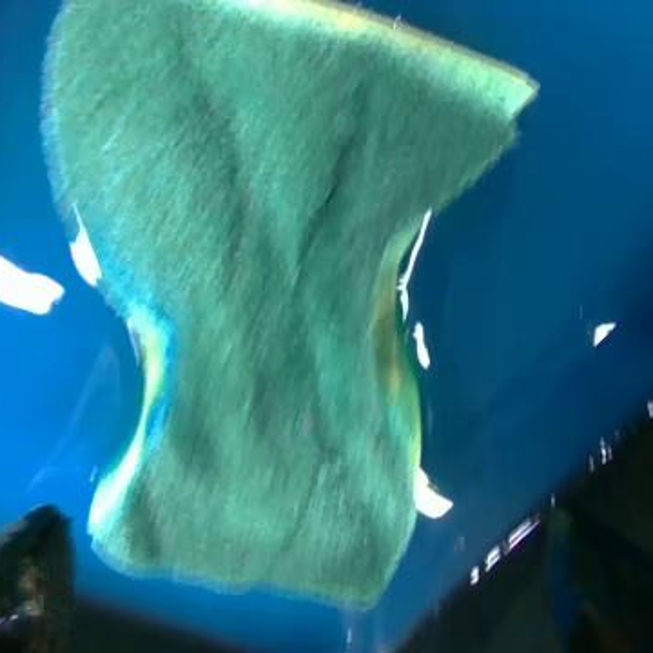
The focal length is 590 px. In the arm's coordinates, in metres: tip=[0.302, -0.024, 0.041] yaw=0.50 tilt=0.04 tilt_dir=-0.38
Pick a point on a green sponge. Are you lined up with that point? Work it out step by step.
Green sponge: pixel (265, 127)
Going straight down, the gripper lands at: (301, 461)
Error right in the picture: about -0.005 m
Error up in the picture: about 0.061 m
Picture right, in the arm's axes = (cos(yaw), sin(yaw)) = (cos(0.50), sin(0.50)) = (0.878, 0.479)
Picture up, in the arm's axes = (-sin(yaw), cos(yaw)) = (-0.479, 0.878)
Move = error right * picture right + error up * picture up = -0.005 * (0.878, 0.479) + 0.061 * (-0.479, 0.878) = (-0.034, 0.051) m
New position = tip + move = (0.302, -0.024) + (-0.034, 0.051) = (0.268, 0.027) m
Distance to move = sqrt((-0.034)^2 + 0.051^2) = 0.061 m
Lined up (within 0.02 m)? 0.061 >= 0.02, so no
